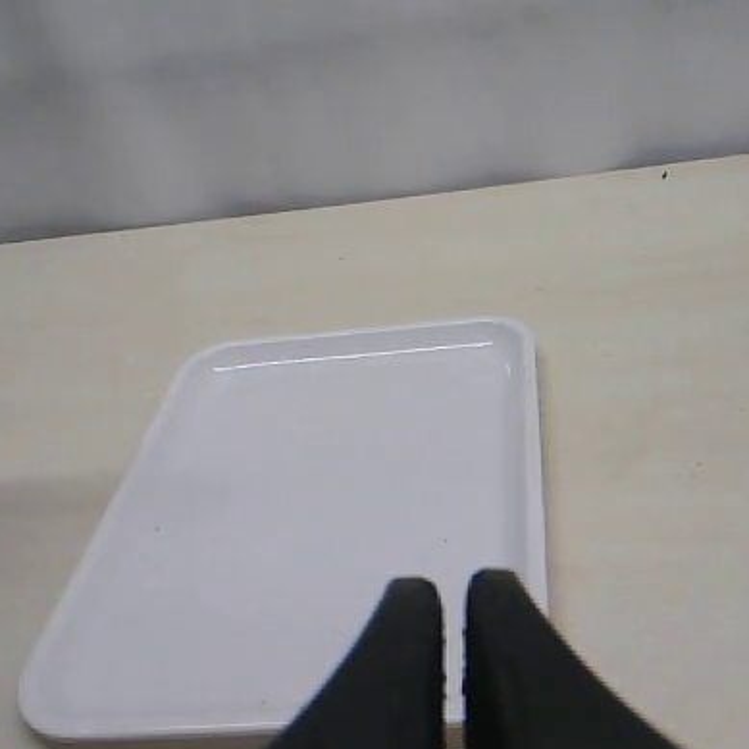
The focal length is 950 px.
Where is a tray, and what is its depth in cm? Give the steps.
Location: (322, 499)
Endpoints: (95, 534), (544, 529)
Size in the image = √((544 − 95)² + (534 − 529)²) = 449 px
Real size ≈ 19.6 cm
Depth = focal length × real size ÷ size in the image = 950 × 19.6 ÷ 449 = 41.5 cm
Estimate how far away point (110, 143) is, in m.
0.70
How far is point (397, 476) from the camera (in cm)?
44.0
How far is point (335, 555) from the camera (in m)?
0.40
